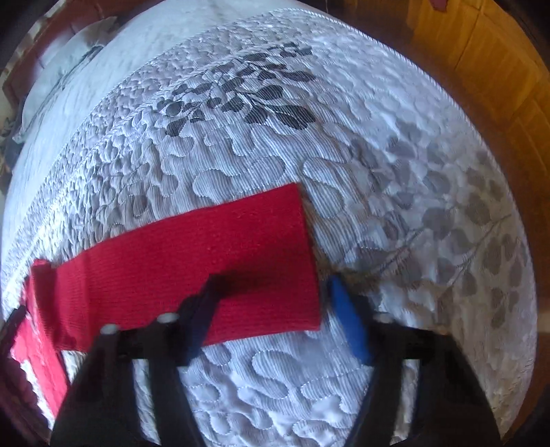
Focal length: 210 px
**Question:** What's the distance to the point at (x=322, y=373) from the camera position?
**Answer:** The camera is separated from the point at (x=322, y=373) by 3.8 in.

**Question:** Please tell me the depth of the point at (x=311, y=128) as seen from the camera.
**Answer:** The point at (x=311, y=128) is at a depth of 5.1 in.

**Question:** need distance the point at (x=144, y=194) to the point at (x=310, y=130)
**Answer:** The real-world distance between the point at (x=144, y=194) and the point at (x=310, y=130) is approximately 5.2 in.

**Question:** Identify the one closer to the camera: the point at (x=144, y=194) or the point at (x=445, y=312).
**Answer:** The nearer to the camera, of the point at (x=144, y=194) and the point at (x=445, y=312), is the point at (x=445, y=312).

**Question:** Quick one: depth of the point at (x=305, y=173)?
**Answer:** The point at (x=305, y=173) sits 4.8 in from the camera.

